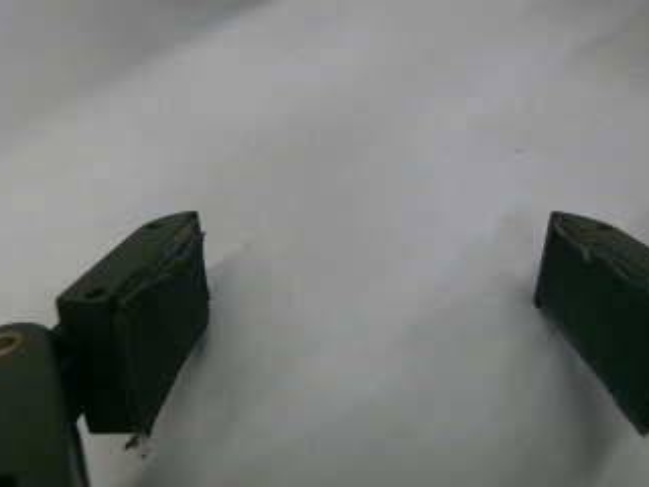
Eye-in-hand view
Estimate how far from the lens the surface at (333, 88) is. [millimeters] around 134 mm
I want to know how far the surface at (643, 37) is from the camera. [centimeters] around 13.9 cm
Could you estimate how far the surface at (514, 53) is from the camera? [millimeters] around 138 mm
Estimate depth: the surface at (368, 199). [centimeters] around 11.6 cm
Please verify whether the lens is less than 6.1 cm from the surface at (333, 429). nope
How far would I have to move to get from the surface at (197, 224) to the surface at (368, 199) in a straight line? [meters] around 0.046 m
